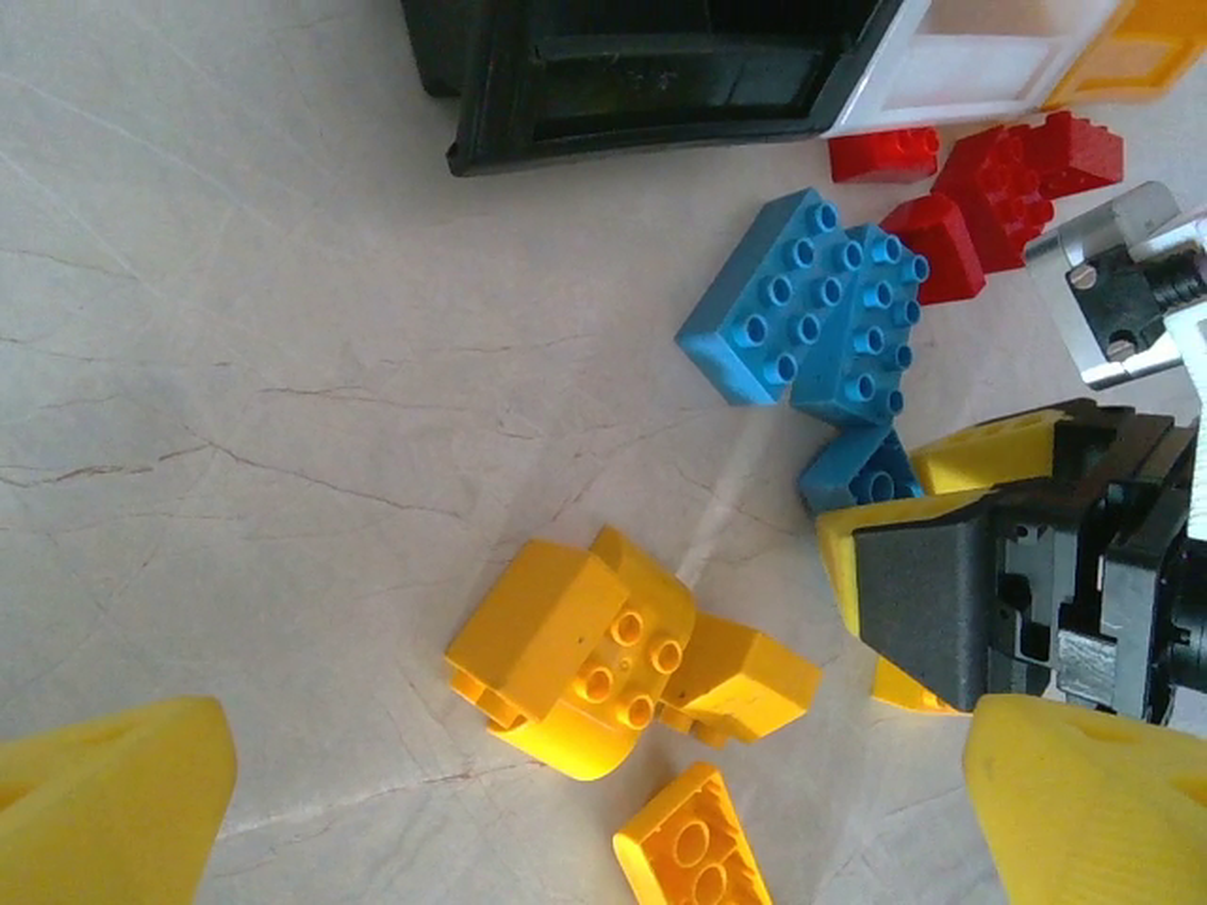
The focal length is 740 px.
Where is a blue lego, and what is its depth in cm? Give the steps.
Position in the image: (860, 470)
Edges: (800, 477), (908, 459)
Size in the image = √((908 - 800)² + (477 - 459)²) = 109 px
Real size ≈ 3.8 cm
Distance from the camera = focal length × real size / size in the image = 740 × 3.8 / 109 = 25.8 cm
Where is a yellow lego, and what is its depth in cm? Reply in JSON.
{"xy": [740, 687], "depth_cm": 20.3}
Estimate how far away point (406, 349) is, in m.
0.18
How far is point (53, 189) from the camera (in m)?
0.14
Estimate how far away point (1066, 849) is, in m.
0.07
